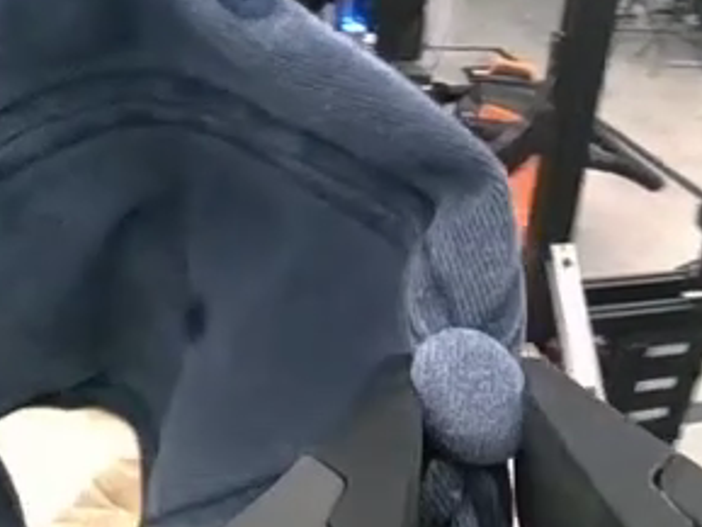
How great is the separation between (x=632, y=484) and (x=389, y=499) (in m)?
0.021

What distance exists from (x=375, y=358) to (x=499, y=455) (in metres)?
0.033

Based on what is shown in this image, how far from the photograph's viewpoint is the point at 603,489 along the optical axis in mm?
67

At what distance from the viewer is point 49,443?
61.7 cm

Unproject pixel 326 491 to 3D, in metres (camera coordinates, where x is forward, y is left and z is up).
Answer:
(0.068, 0.002, -0.020)

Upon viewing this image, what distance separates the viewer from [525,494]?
0.295ft

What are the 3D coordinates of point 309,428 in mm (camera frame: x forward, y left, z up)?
(126, 6, -26)

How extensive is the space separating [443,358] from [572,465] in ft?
0.078

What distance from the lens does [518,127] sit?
681 mm

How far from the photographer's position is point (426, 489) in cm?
9.0

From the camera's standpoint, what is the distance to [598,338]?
0.789 m

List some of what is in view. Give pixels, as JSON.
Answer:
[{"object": "cloth", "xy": [100, 183]}]

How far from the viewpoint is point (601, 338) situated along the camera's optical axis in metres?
0.789

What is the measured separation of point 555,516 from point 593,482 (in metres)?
0.013

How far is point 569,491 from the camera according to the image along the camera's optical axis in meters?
0.075
